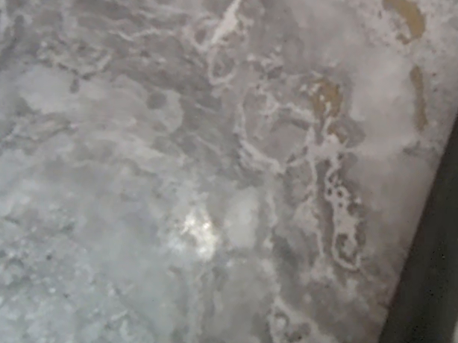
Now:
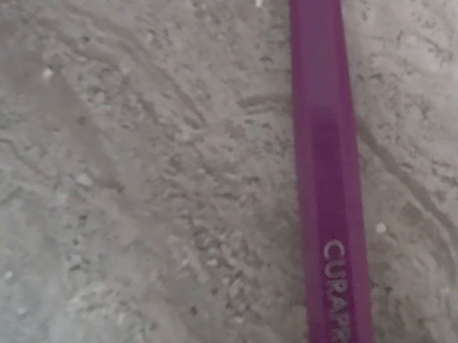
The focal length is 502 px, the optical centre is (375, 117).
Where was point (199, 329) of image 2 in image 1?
out of view
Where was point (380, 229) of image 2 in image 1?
out of view
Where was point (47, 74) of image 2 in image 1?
out of view
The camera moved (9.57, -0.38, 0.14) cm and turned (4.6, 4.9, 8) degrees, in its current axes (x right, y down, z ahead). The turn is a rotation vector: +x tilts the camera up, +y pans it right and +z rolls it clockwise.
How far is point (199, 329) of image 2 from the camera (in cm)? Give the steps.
Match in image 1: out of view, so can't triangulate
Estimated depth ≈ 9.4 cm
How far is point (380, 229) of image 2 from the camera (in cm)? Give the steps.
Match in image 1: out of view, so can't triangulate
Estimated depth ≈ 9.6 cm
